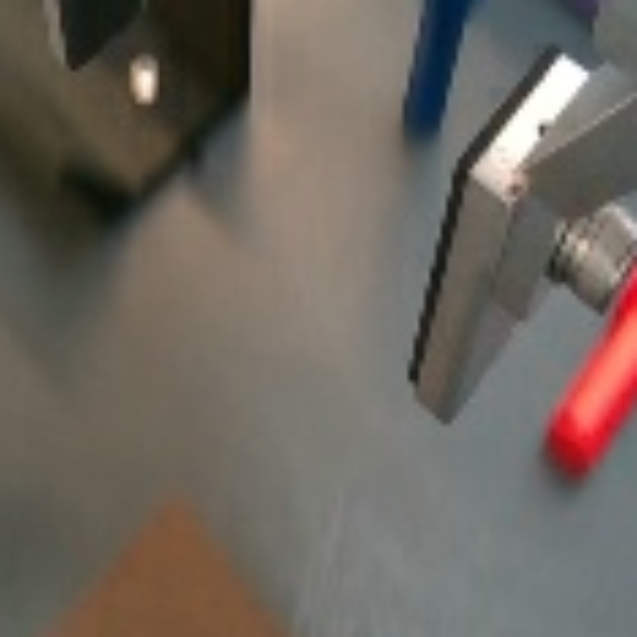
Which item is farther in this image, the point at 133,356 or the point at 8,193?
the point at 8,193

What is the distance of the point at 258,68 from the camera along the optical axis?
1.075ft

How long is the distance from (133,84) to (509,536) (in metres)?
0.172

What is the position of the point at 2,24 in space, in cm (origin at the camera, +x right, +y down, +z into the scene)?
(-12.1, -8.5, 31.5)

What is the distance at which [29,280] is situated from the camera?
276 millimetres

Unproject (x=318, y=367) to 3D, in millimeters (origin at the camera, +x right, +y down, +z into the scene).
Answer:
(0, 12, 275)

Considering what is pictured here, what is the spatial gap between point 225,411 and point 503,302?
0.152m

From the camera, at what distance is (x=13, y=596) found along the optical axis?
231 millimetres

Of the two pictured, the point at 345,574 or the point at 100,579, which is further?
the point at 345,574

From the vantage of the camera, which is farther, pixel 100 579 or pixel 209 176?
pixel 209 176

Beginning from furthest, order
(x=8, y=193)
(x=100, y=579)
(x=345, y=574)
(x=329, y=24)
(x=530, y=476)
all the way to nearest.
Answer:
(x=329, y=24), (x=8, y=193), (x=530, y=476), (x=345, y=574), (x=100, y=579)

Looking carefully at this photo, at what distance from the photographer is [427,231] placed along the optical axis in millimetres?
302

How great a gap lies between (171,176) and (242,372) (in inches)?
2.59

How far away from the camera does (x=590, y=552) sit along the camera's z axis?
25.8cm

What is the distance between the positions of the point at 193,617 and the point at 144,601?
0.49 inches

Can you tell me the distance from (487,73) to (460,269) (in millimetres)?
228

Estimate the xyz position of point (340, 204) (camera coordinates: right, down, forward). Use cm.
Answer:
(0.7, -3.0, 30.3)

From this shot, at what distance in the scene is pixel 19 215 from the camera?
0.287 metres

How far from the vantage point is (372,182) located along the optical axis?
12.19 inches

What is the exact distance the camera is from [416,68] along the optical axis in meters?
0.304

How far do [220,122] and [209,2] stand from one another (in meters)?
0.033

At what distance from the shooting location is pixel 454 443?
268mm

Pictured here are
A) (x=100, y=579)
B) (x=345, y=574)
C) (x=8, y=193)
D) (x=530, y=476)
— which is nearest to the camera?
(x=100, y=579)
